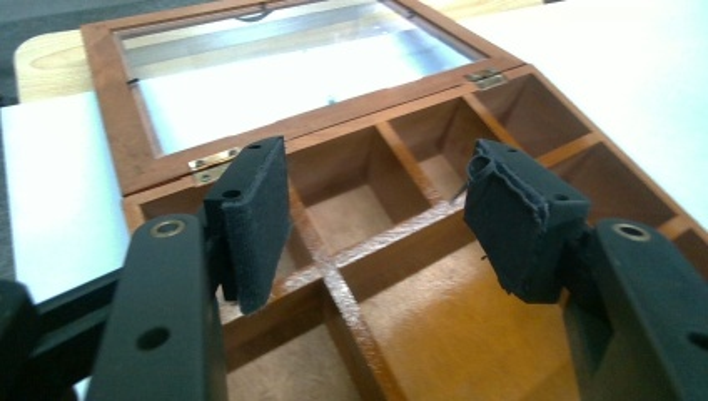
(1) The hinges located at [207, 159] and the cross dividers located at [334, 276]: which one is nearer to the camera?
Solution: the cross dividers
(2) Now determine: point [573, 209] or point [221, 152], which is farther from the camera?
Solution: point [221, 152]
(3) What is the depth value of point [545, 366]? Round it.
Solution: ~0.19 metres
